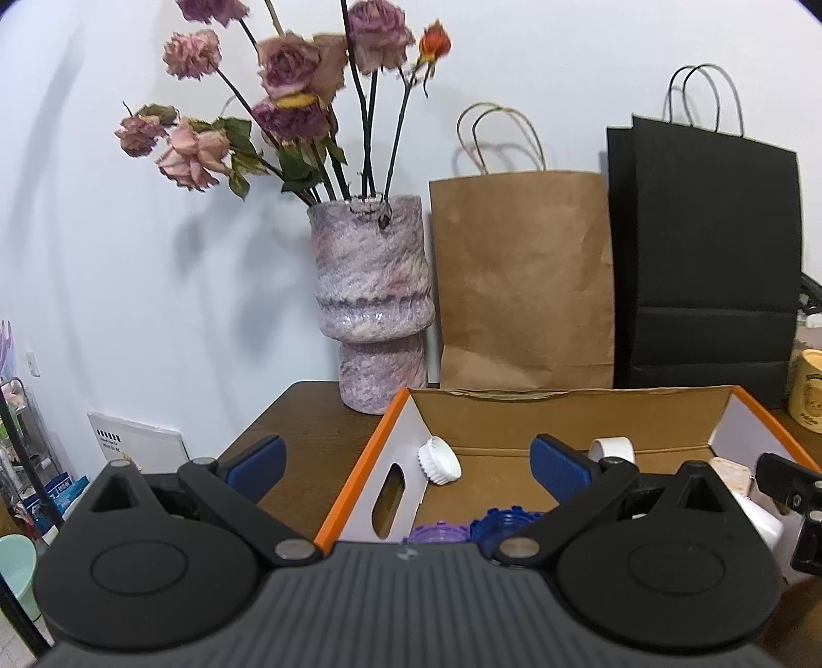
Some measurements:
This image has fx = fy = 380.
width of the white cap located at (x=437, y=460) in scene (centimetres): 3.0
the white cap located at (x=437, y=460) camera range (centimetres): 30.9
